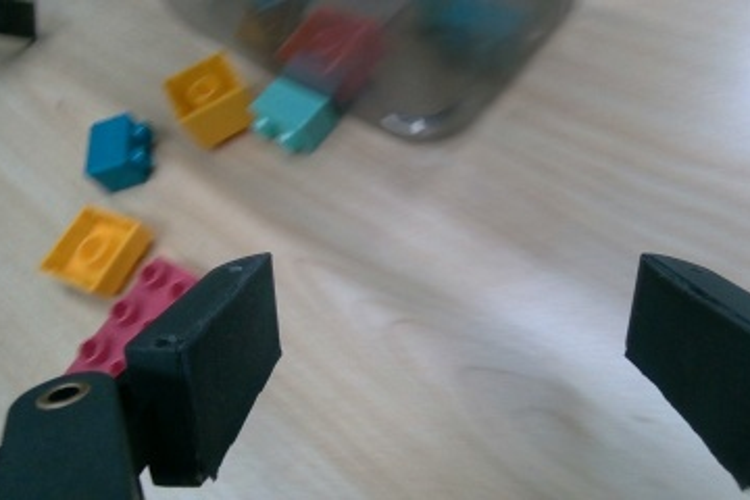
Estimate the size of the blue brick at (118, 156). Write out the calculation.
Real span ≈ 3.5 cm
Edges: (118, 115), (118, 190)
Apparent span = 190 - 115 = 75 px
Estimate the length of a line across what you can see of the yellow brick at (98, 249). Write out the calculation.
Real span ≈ 3.2 cm
Edges: (75, 286), (120, 216)
Apparent span = sqrt((120 - 75)^2 + (286 - 216)^2) = 83 px
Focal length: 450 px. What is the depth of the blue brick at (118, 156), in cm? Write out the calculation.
Distance = focal length * real span / apparent span = 450 * 3.5 / 75 = 21.0 cm
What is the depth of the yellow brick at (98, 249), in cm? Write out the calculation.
Distance = focal length * real span / apparent span = 450 * 3.2 / 83 = 17.3 cm
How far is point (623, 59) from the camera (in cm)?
19.5
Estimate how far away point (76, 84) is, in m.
0.25
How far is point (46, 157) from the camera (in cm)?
22.8
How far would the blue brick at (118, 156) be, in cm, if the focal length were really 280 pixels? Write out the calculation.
Distance = focal length * real span / apparent span = 280 * 3.5 / 75 = 13.1 cm
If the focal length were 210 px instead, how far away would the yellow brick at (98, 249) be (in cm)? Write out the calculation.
Distance = focal length * real span / apparent span = 210 * 3.2 / 83 = 8.1 cm
